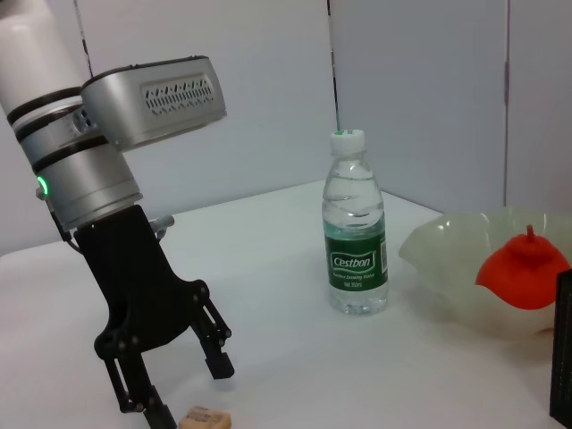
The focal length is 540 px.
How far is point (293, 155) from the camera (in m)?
0.981
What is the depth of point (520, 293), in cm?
46.8
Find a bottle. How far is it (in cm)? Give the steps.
Position in the image: (355, 237)
Opposite edges: (345, 131), (362, 314)
Span in the image = sqrt((362 - 345)**2 + (314 - 131)**2) = 184 px
True span ~ 18.3 cm
Depth = focal length * true span / span in the image = 540 * 18.3 / 184 = 53.7 cm
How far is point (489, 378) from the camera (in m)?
0.427
